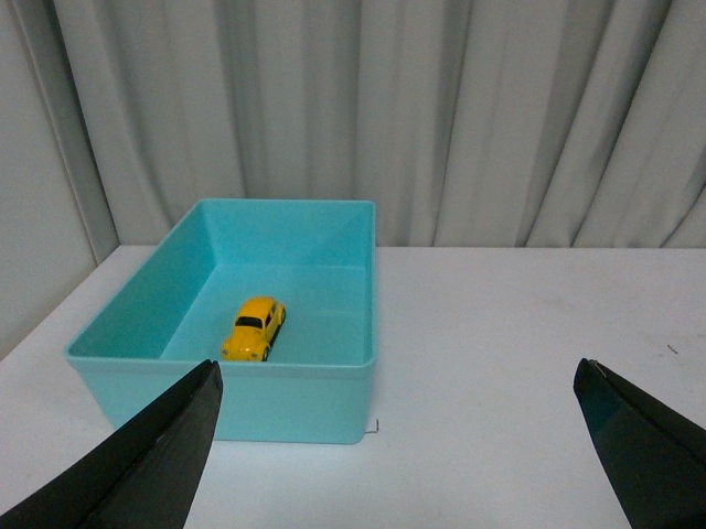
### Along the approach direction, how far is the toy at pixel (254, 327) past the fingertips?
around 28.0 cm

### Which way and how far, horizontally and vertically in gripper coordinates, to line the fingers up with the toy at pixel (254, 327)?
left by 10.8 cm and down by 20.4 cm

